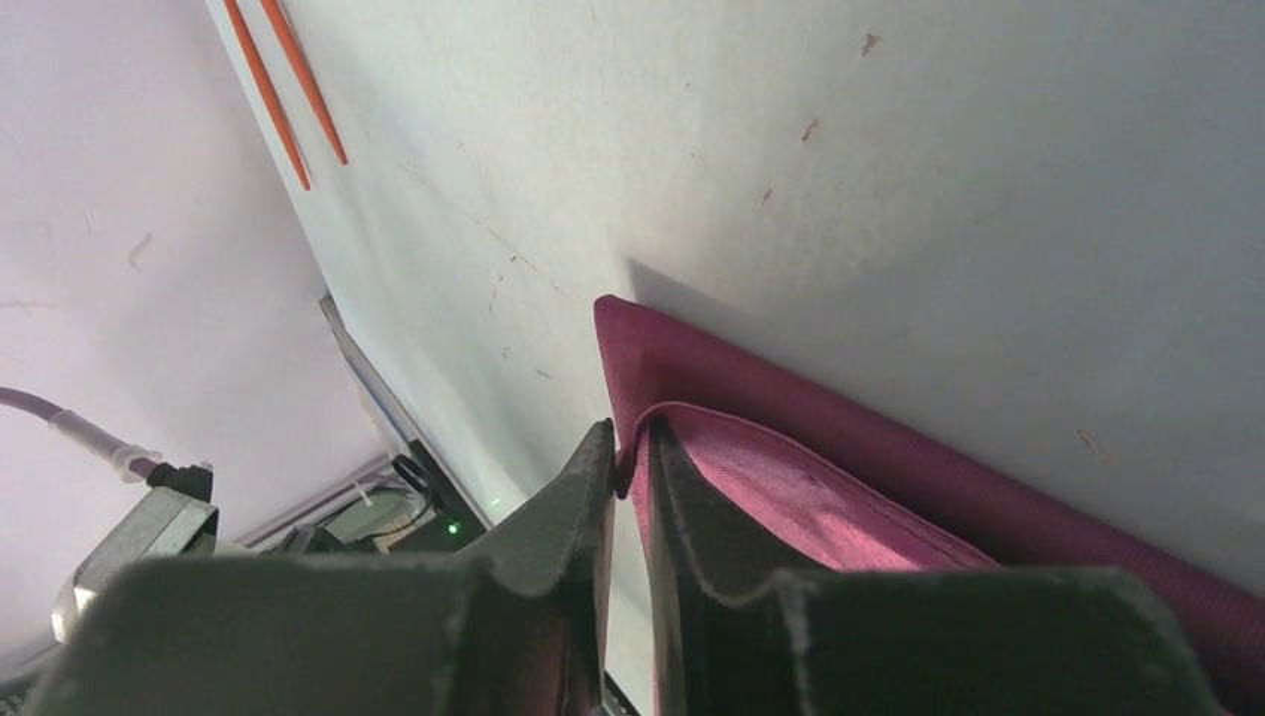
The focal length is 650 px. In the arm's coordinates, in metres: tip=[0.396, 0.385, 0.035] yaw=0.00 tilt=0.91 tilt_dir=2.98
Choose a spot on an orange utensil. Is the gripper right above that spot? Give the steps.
Orange utensil: at (282, 120)
Where the gripper would land: (644, 423)
Error right in the image: about -0.346 m
Error up in the image: about -0.046 m (as if seen from straight overhead; perspective puts the point's pixel above the landing spot)
Image right, in the arm's axes = (cos(yaw), sin(yaw)) = (cos(0.00), sin(0.00)) = (1.000, 0.000)
Image up, in the arm's axes = (-sin(yaw), cos(yaw)) = (0.000, 1.000)
Move = error right * image right + error up * image up = -0.346 * (1.000, 0.000) + (-0.046) * (0.000, 1.000) = (-0.346, -0.046) m
Target = tip + move = (0.396, 0.385) + (-0.346, -0.046) = (0.050, 0.339) m
Length of the move = sqrt((-0.346)^2 + (-0.046)^2) = 0.349 m
Lined up (within 0.02 m)? 0.349 >= 0.02, so no
